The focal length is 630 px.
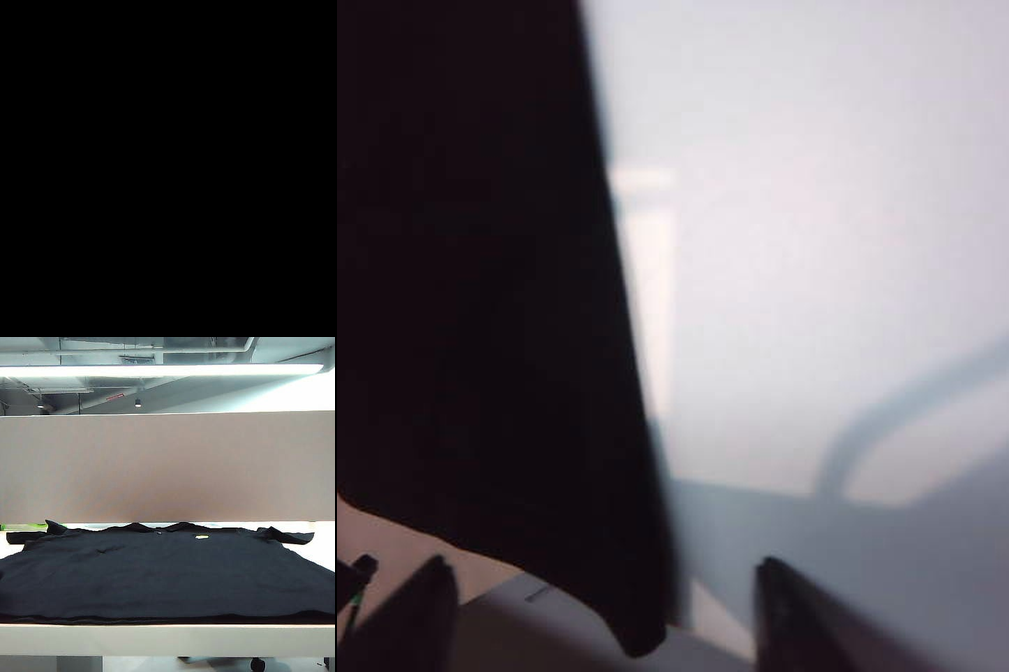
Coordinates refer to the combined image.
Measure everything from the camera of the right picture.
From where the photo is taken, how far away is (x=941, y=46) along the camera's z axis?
2.93 inches

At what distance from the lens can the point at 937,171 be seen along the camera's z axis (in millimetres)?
78

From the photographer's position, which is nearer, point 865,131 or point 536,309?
point 865,131

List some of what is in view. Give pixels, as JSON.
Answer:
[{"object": "black cloth", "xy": [408, 252]}]

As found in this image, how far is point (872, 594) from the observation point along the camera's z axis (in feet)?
0.338

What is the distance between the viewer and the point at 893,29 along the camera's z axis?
0.255 feet

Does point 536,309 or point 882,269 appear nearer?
point 882,269

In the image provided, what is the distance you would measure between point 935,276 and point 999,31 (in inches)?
1.14

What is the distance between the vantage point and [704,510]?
119 millimetres

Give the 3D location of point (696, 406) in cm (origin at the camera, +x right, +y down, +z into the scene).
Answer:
(0.4, 1.3, 11.2)

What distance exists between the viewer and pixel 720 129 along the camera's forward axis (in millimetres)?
95

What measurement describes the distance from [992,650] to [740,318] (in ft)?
0.200

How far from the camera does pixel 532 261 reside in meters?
0.120

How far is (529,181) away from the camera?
11.5cm

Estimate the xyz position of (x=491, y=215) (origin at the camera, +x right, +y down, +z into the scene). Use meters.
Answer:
(-0.035, -0.023, 0.121)

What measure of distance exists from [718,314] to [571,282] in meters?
0.030

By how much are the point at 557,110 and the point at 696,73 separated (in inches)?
1.07
